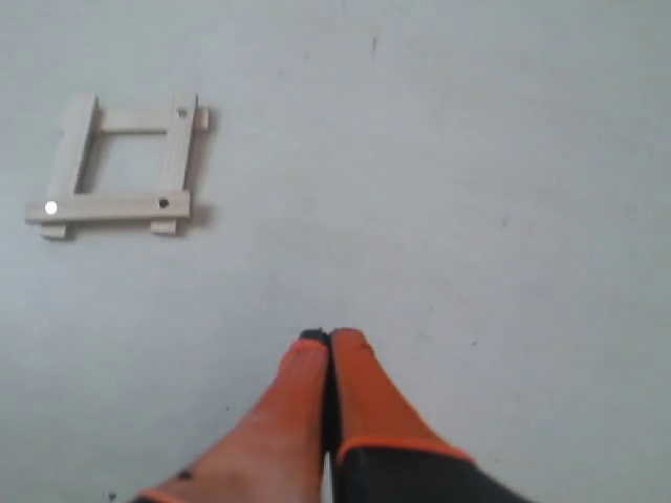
I need to know which of the spot at pixel (x=254, y=358) and the spot at pixel (x=129, y=113) is farther from the camera.
spot at pixel (x=129, y=113)
I need to know which of the spot at pixel (x=223, y=423) and the spot at pixel (x=555, y=149) is farther from the camera.
spot at pixel (x=555, y=149)
I need to know which of the spot at pixel (x=592, y=455) and the spot at pixel (x=659, y=93) is farther from the camera.
spot at pixel (x=659, y=93)
